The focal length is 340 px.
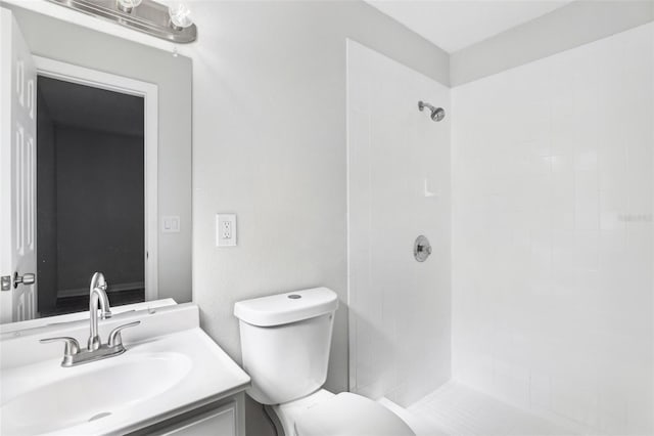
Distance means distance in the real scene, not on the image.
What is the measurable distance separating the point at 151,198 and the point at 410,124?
1436 mm

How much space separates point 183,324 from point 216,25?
1.07 m

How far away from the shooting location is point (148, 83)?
3.71 feet

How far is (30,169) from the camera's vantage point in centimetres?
93

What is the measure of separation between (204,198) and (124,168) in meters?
0.26

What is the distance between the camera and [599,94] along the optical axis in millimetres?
1662

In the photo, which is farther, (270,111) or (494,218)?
(494,218)

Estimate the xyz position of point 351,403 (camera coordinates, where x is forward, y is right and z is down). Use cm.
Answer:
(121, 8, 66)

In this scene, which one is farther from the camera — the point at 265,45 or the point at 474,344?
the point at 474,344

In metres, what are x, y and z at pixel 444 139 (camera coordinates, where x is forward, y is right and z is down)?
(2.20, 0.76, -0.50)

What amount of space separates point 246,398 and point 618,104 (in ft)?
6.91

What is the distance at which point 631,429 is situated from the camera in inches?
62.9

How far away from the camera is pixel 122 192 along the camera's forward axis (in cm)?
108

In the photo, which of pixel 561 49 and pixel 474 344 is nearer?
pixel 561 49

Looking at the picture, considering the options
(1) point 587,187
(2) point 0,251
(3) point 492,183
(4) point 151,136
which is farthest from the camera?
(3) point 492,183

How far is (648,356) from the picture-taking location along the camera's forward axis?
156cm

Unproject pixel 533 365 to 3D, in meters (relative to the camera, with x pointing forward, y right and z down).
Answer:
(1.90, 1.15, 0.82)

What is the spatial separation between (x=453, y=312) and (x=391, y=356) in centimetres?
66

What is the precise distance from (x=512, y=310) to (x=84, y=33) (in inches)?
91.4

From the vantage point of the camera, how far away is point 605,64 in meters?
1.64

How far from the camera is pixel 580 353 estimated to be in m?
1.75

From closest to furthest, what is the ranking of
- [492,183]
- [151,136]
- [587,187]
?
[151,136], [587,187], [492,183]

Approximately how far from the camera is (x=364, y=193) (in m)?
1.73
